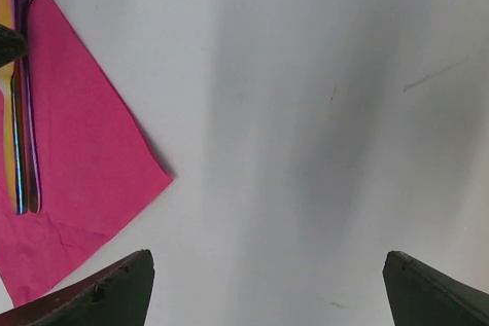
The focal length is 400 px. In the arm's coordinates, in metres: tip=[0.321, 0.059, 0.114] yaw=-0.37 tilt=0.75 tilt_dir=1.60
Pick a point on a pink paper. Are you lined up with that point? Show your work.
Pink paper: pixel (100, 172)
Where the gripper would land, going straight down: (326, 209)
Error right in the picture ≈ -0.165 m
Error up in the picture ≈ 0.018 m
Picture right, in the arm's axes = (cos(yaw), sin(yaw)) = (cos(-0.37), sin(-0.37)) = (0.932, -0.362)
Picture up, in the arm's axes = (-sin(yaw), cos(yaw)) = (0.362, 0.932)
Move = error right * picture right + error up * picture up = -0.165 * (0.932, -0.362) + 0.018 * (0.362, 0.932) = (-0.147, 0.077) m
Target = tip + move = (0.321, 0.059) + (-0.147, 0.077) = (0.174, 0.136) m
Distance to move = sqrt((-0.147)^2 + 0.077^2) = 0.166 m
Lined up (within 0.02 m)? 0.166 >= 0.02, so no
